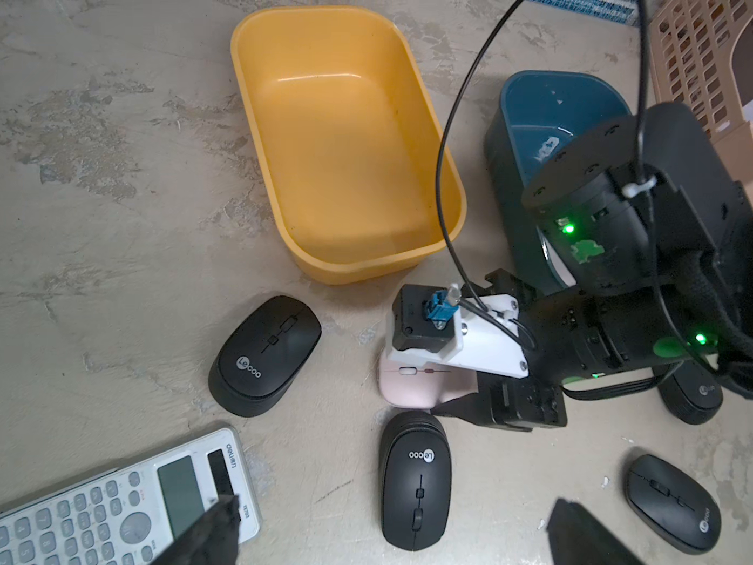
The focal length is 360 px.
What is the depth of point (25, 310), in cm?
27.3
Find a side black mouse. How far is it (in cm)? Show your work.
Location: (265, 352)
Opposite edges: (232, 334), (295, 376)
Size in the image = √((295 − 232)² + (376 − 334)²) = 76 px
Physical size ≈ 5.7 cm
Distance from the camera = focal length × physical size / size in the image = 360 × 5.7 / 76 = 27.0 cm
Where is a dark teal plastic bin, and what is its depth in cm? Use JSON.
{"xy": [550, 104], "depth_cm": 41.3}
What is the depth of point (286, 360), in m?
0.287
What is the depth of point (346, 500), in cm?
29.2
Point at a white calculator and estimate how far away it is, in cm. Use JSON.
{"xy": [46, 561], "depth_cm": 22.8}
